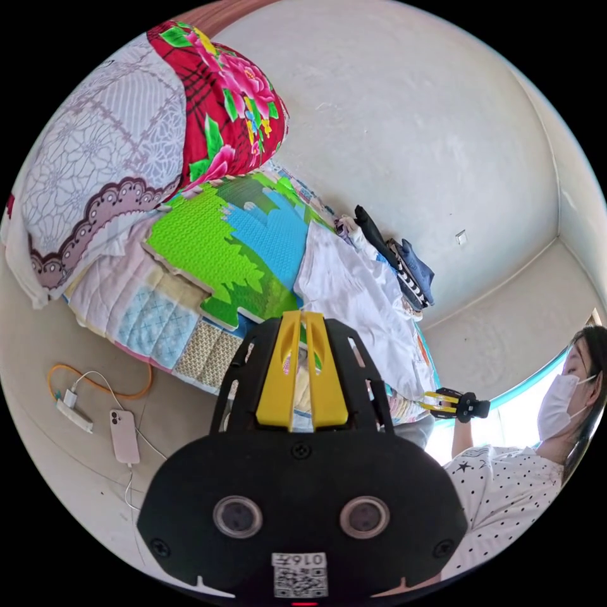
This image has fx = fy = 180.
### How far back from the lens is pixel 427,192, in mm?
approx. 882 millimetres

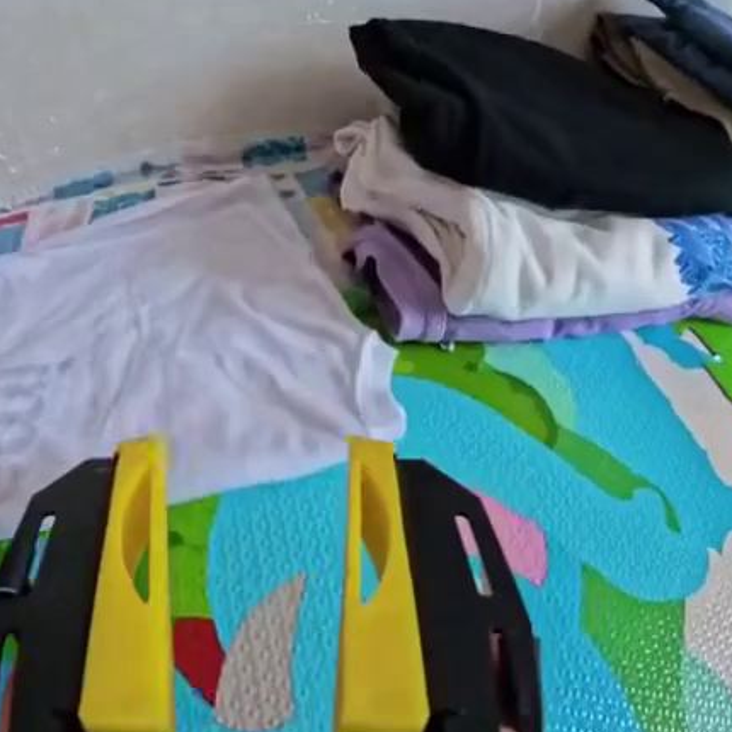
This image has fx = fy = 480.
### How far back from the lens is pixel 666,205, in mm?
approx. 343 millimetres

